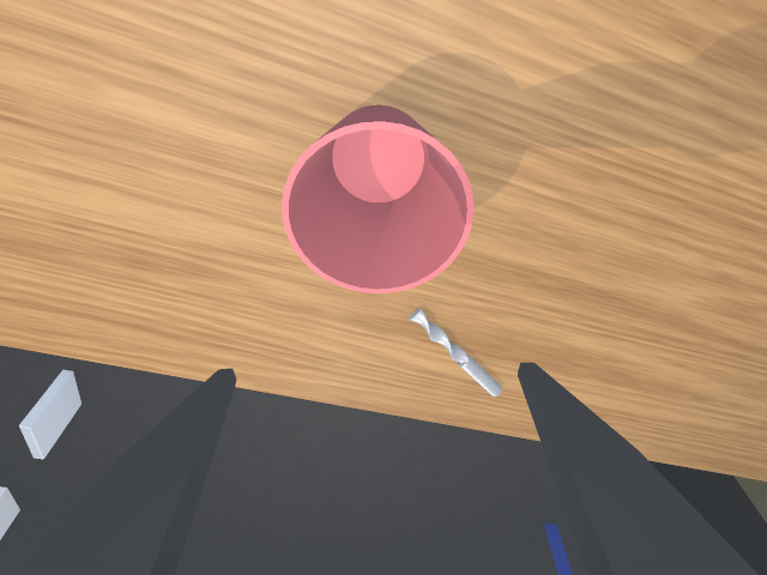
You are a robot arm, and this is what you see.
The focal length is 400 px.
How far are the pincers' tips from the drill bit?
approximately 9.0 inches
My fingers vs the point at <385, 267>: how far apart, left to right?
right 0.2 inches
How far to the side of the end effector does the point at <664, 359> lie?
right 10.3 inches
Tell me the sideways distance I'd have to cover to line up with the point at <348, 179>.
left 0.6 inches
